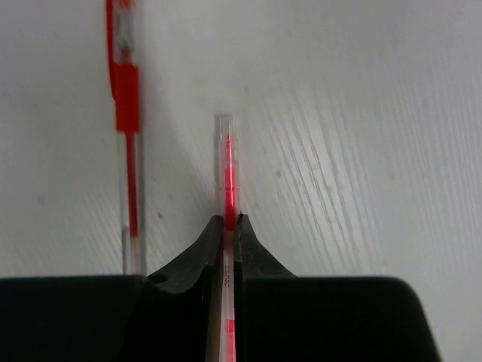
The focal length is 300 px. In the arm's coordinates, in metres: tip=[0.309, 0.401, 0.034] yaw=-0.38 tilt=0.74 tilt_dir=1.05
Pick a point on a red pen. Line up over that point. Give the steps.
Red pen: at (119, 10)
Going straight down, the gripper lands at: (231, 221)
Offset right in the image ≈ -0.047 m
Offset up in the image ≈ 0.095 m
Image right, in the arm's axes = (cos(yaw), sin(yaw)) = (cos(-0.38), sin(-0.38)) = (0.929, -0.371)
Image up, in the arm's axes = (-sin(yaw), cos(yaw)) = (0.371, 0.929)
Move = offset right × image right + offset up × image up = -0.047 × (0.929, -0.371) + 0.095 × (0.371, 0.929) = (-0.008, 0.106) m
Target = tip + move = (0.309, 0.401) + (-0.008, 0.106) = (0.301, 0.507) m
Distance to move = √((-0.008)² + 0.106²) = 0.106 m
Lined up to begin with (within 0.02 m)? 0.106 ≥ 0.02, so no
